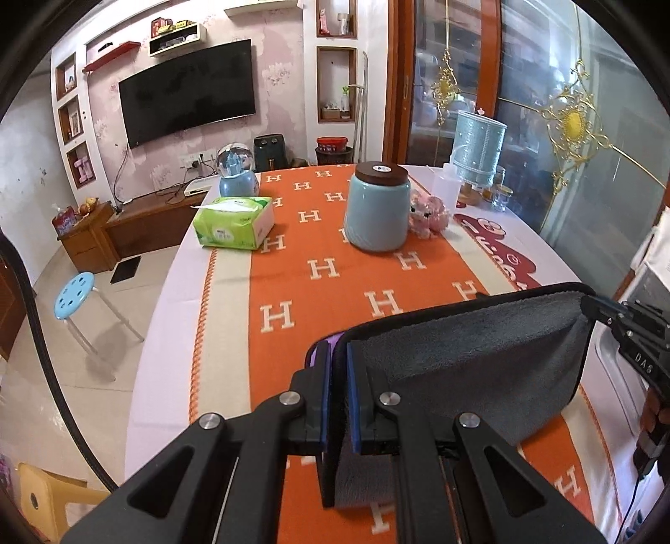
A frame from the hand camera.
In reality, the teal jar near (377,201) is 103 millimetres wide.
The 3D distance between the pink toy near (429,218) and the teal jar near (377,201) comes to 144 millimetres.
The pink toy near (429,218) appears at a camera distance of 463 millimetres.
